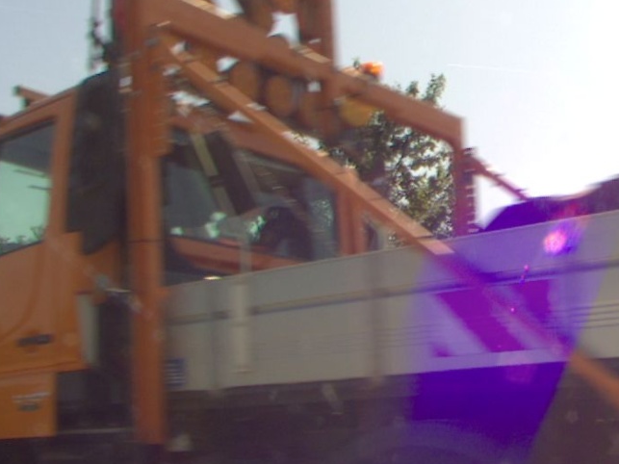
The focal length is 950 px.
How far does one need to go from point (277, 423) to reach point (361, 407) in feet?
2.64

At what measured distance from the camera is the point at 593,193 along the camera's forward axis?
319 cm

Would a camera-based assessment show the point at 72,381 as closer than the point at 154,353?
No

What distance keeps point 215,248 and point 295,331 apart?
1.57 meters

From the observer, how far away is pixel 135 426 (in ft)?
13.8

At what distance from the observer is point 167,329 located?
381 cm

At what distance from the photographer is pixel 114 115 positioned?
4.33m

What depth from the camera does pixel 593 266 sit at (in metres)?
2.62

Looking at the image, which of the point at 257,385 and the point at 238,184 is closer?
the point at 257,385

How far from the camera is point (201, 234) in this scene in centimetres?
481

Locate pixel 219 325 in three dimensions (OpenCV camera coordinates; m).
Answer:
(-0.33, 0.34, 3.60)

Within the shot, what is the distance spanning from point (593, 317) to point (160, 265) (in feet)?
6.07

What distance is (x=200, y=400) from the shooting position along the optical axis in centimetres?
374

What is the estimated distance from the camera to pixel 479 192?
218 inches

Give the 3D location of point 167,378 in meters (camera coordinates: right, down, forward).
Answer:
(-0.54, 0.55, 3.76)

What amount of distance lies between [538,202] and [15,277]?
269 cm

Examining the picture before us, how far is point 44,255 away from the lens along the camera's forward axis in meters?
4.57

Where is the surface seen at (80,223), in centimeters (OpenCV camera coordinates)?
(-97, -2, 437)

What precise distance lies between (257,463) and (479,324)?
1.35m

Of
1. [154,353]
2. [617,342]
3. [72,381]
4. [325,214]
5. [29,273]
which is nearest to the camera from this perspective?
[617,342]

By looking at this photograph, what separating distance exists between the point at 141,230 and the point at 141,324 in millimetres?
350

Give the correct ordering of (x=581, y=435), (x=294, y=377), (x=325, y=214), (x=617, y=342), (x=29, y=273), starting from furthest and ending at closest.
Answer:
(x=325, y=214)
(x=29, y=273)
(x=294, y=377)
(x=581, y=435)
(x=617, y=342)

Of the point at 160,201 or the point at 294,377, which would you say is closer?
the point at 294,377
